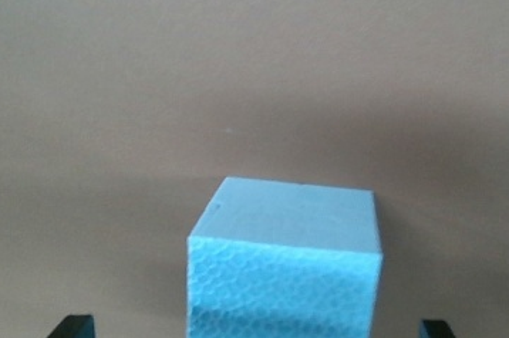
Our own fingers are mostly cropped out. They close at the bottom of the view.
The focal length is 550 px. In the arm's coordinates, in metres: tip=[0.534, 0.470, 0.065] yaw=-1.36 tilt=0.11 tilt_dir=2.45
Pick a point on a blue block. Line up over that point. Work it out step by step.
Blue block: at (283, 300)
Where the gripper would land: (261, 330)
Error right in the picture ≈ 0.007 m
Error up in the picture ≈ 0.010 m
Picture right, in the arm's axes = (cos(yaw), sin(yaw)) = (cos(-1.36), sin(-1.36)) = (0.209, -0.978)
Picture up, in the arm's axes = (-sin(yaw), cos(yaw)) = (0.978, 0.209)
Move = error right × picture right + error up × picture up = 0.007 × (0.209, -0.978) + 0.010 × (0.978, 0.209) = (0.011, -0.005) m
New position = tip + move = (0.534, 0.470) + (0.011, -0.005) = (0.545, 0.465) m
Length of the move = √(0.011² + (-0.005)²) = 0.012 m
Lined up to begin with (within 0.02 m)? 0.012 < 0.02, so yes
